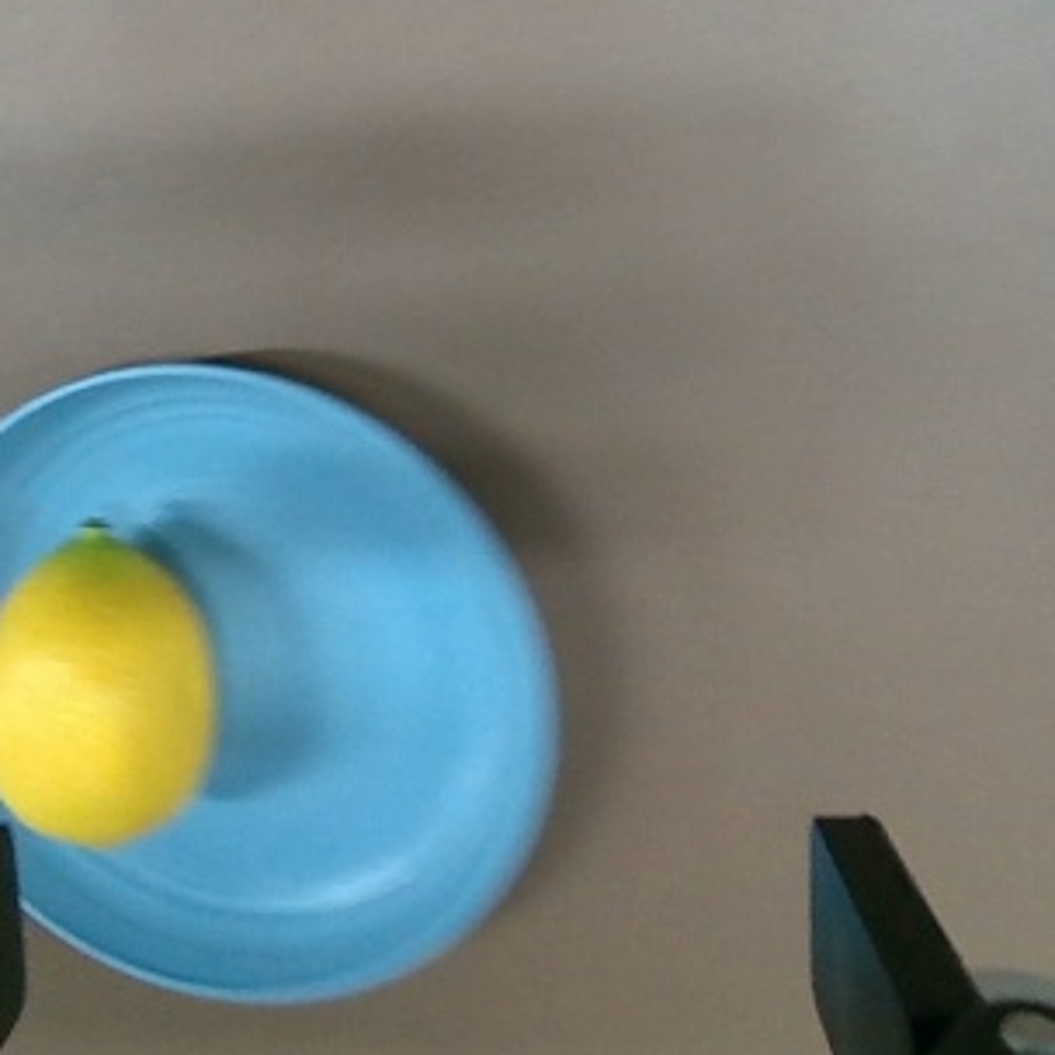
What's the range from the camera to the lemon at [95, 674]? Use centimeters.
34.4 centimeters, roughly.

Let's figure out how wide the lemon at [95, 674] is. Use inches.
About 2.7 inches.

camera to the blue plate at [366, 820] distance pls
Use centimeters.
I'd estimate 40.1 centimeters.

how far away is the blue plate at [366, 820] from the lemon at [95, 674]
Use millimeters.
They're about 103 millimeters apart.

